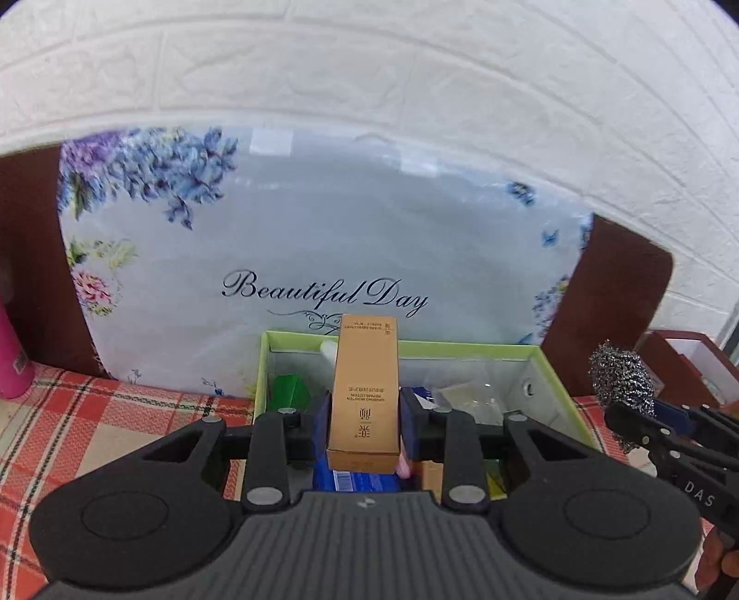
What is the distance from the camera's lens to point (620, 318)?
352mm

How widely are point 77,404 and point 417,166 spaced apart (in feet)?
1.31

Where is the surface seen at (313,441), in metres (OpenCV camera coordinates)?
(-0.015, 0.038, 0.097)

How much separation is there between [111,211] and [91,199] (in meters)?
0.02

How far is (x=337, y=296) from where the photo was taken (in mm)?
282

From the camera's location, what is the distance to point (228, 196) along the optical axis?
224mm

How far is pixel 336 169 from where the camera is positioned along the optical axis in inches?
8.91

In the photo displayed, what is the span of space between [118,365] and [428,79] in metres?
0.40

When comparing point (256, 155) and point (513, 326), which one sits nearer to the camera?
point (256, 155)

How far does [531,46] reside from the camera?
0.645 ft

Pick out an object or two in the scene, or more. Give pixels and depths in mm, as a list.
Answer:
- green-rimmed box (462, 349): 318 mm
- tan cardboard carton (365, 393): 134 mm

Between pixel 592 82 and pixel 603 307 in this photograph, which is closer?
pixel 592 82

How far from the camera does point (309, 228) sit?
0.810ft

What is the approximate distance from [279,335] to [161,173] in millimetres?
165

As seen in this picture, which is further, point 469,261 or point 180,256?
point 469,261

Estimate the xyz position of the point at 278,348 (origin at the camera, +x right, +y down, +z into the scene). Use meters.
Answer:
(-0.075, 0.031, 0.290)

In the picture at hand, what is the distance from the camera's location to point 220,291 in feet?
0.87

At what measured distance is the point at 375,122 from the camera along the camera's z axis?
9.07 inches
